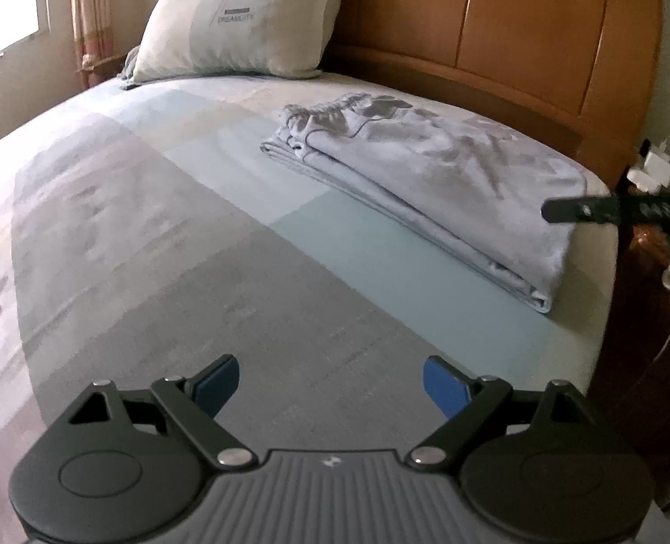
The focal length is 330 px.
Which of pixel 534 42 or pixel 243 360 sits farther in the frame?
pixel 534 42

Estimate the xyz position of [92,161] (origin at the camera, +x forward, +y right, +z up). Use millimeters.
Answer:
(378, -365, 170)

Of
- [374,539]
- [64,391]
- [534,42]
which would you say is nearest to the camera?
[374,539]

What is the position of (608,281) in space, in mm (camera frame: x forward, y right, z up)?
(255, 286, -7)

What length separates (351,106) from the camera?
386 mm

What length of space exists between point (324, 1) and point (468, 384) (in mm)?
729

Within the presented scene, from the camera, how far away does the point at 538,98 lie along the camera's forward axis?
1.445 feet

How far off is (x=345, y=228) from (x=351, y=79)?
20.40 inches

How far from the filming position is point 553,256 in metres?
0.233

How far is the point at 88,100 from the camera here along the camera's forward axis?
73.5 cm

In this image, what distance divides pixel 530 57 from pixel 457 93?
0.169 m

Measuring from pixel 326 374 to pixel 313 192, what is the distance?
187 millimetres

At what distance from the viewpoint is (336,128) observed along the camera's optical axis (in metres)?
0.348

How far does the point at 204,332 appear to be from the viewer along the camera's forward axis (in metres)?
0.201

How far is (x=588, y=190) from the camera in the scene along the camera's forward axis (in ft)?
1.219

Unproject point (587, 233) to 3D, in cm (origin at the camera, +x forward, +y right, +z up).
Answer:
(29.8, 29.4, 4.8)

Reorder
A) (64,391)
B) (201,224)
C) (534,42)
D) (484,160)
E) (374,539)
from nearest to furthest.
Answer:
(374,539) < (64,391) < (201,224) < (484,160) < (534,42)

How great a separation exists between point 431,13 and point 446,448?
715mm

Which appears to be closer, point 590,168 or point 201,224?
point 201,224

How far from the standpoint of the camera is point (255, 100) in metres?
0.517

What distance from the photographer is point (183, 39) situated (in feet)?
2.005

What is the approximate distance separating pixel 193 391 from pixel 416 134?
344mm

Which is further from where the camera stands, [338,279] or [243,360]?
[338,279]
